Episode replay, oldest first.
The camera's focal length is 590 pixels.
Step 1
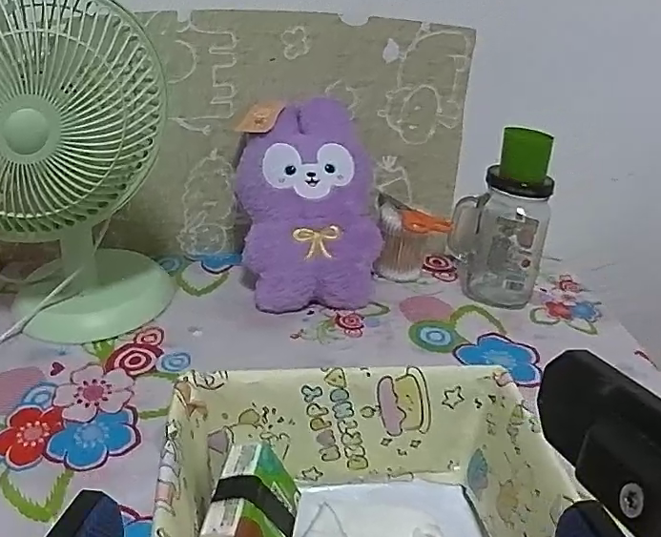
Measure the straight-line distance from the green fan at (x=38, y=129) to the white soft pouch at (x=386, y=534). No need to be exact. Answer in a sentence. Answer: That's roughly 0.35 metres.
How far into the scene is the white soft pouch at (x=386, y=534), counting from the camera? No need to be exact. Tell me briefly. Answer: 0.29 metres from the camera.
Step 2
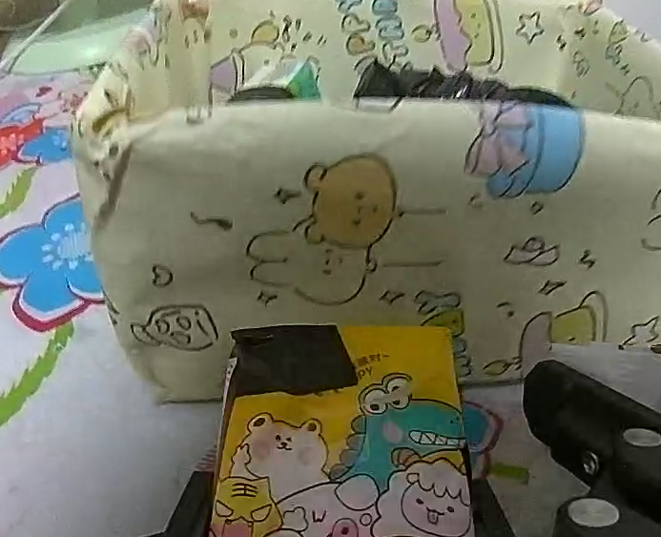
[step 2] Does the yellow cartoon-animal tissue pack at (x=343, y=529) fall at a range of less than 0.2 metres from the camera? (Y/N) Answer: Y.
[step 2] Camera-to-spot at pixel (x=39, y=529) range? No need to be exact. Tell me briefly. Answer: About 0.14 metres.
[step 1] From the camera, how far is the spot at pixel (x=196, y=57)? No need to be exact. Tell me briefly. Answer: Close to 0.59 metres.
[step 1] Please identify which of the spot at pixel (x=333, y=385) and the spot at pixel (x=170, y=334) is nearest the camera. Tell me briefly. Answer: The spot at pixel (x=333, y=385), I think.
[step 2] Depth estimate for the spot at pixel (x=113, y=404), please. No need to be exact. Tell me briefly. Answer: 0.18 metres, roughly.
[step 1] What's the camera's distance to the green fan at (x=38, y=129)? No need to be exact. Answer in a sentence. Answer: It's about 0.38 metres away.
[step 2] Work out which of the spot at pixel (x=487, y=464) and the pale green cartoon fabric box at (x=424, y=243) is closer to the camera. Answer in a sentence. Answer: Pretty sure it's the pale green cartoon fabric box at (x=424, y=243).
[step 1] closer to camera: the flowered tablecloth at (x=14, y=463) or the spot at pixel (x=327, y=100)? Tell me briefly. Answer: The flowered tablecloth at (x=14, y=463), I think.
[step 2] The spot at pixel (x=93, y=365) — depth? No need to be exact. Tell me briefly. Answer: 0.19 metres.
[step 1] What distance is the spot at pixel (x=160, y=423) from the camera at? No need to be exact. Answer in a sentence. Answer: The spot at pixel (x=160, y=423) sits about 0.41 metres away.
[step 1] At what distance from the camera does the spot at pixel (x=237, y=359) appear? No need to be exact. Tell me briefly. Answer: Approximately 0.50 metres.
